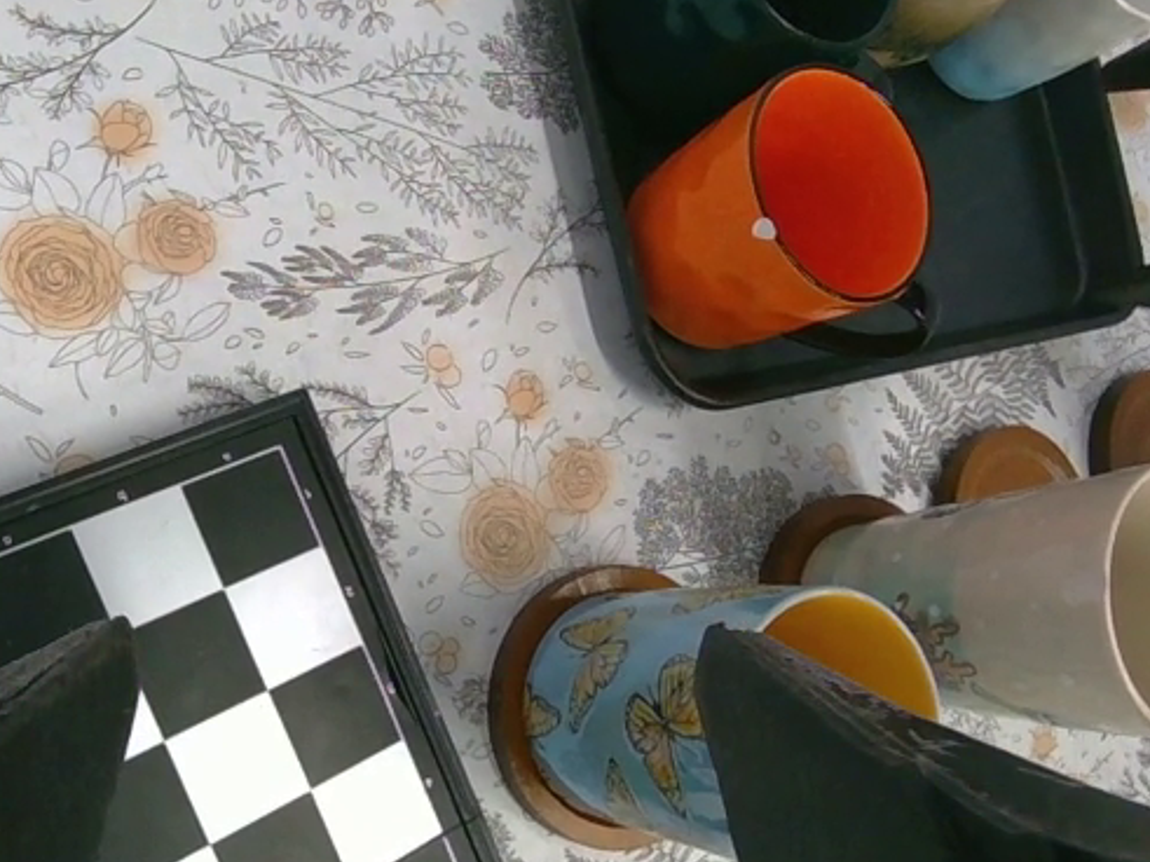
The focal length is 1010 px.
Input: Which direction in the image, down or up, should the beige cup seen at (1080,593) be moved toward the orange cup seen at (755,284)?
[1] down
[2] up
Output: [2] up
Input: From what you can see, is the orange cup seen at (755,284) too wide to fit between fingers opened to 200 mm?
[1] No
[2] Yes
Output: [1] No
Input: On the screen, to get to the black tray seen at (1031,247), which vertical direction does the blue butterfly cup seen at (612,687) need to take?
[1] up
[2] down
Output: [1] up
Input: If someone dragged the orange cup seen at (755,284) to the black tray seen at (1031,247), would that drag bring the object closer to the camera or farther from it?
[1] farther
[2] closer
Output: [1] farther
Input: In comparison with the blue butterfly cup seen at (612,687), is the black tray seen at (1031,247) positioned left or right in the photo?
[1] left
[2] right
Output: [2] right
